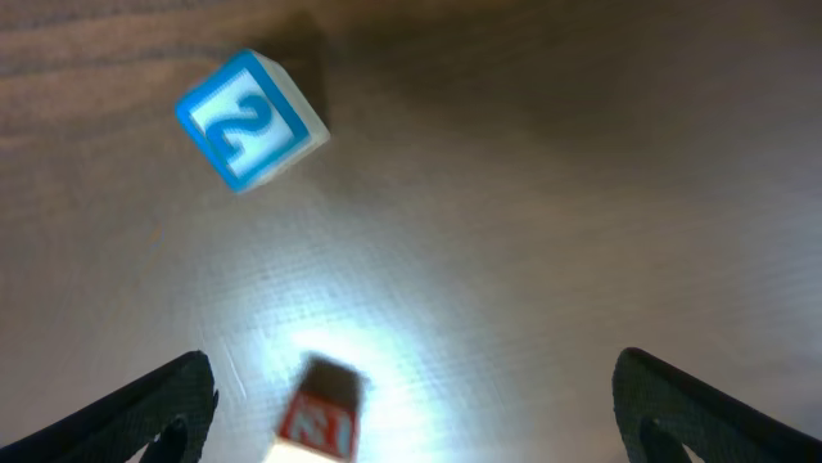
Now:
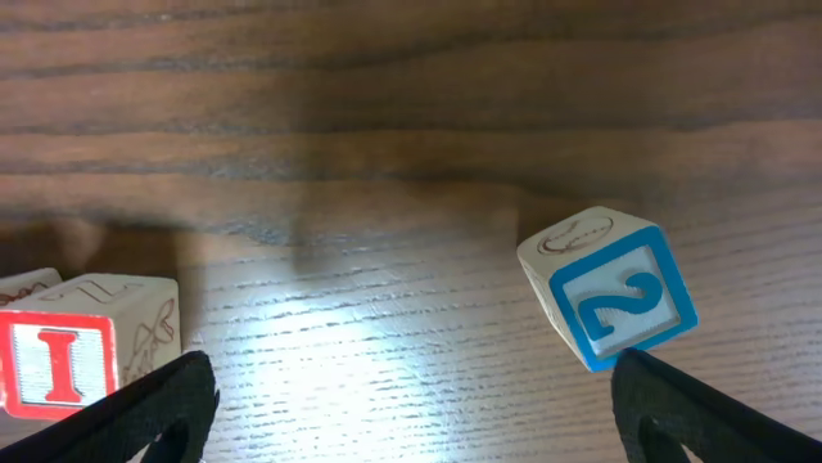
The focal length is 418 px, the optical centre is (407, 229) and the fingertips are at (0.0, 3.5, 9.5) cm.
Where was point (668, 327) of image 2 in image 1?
[287, 142]
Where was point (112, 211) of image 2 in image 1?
out of view
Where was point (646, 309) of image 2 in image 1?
[264, 128]
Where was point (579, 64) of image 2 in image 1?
out of view
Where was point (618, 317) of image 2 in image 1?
[243, 138]
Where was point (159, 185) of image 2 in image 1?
out of view
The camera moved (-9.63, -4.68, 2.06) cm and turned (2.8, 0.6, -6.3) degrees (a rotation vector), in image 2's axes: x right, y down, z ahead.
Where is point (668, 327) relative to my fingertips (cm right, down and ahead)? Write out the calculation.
Same point in image 1: (287, 142)
Lens distortion: small
Without the rotation = (287, 142) rotated by (-2.8, -0.6, 6.3) degrees = (293, 150)
Parallax in x = 293 − 668 = -375 px
Pixels from centre = 293 − 407 = -114 px
Depth = (focal length × move right − pixels from centre × move ahead) / parallax = (418 × (-9.63) − (-114) × 2.06) / (-375) = (-4025.34 − (-234.84)) / (-375) = -3790.5 / (-375) = 10.1 cm
Right of the camera = (x − centre x) × depth / focal length = (668 − 407) × 10.1 / 418 = 6.3 cm
Down from the camera = (y − centre y) × depth / focal length = (327 − 229) × 10.1 / 418 = 2.4 cm
Offset = (right, down, depth) − fingertips = (6.3, 2.4, 10.1) − (0.0, 3.5, 9.5) = (6.3, -1.1, 0.6) cm
Between the fingers? no
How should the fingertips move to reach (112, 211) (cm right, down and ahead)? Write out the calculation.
Same point in image 1: out of view, so can't triangulate
Estimated depth ≈ 12.9 cm
Right of the camera = (x − centre x) × depth / focal length = (112 − 407) × 12.9 / 418 = -9.1 cm
Down from the camera = (y − centre y) × depth / focal length = (211 − 229) × 12.9 / 418 = -0.6 cm
Offset = (right, down, depth) − fingertips = (-9.1, -0.6, 12.9) − (0.0, 3.5, 9.5) = (-9.1, -4.1, 3.4) cm
Between the fingers? no
